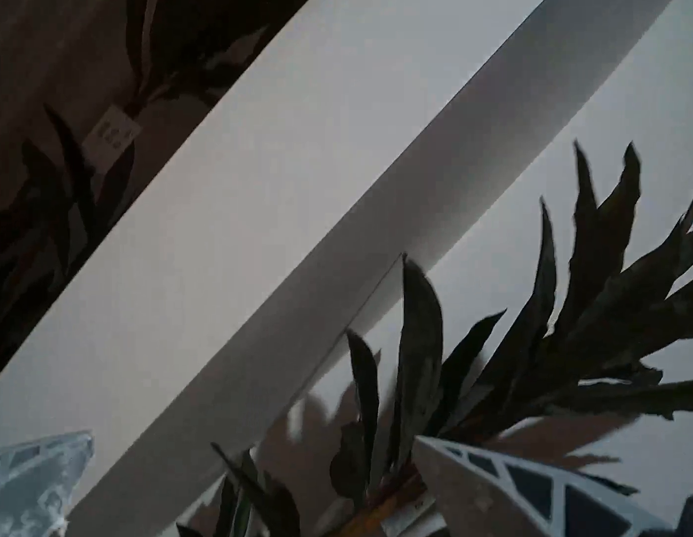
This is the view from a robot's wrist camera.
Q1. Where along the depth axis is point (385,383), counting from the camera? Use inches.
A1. 40.7 in

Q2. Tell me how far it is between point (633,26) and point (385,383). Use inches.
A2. 33.4 in

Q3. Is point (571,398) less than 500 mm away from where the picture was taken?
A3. no

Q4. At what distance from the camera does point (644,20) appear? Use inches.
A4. 36.6 in

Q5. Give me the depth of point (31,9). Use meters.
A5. 0.840 m

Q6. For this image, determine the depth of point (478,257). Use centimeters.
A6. 102.4 cm

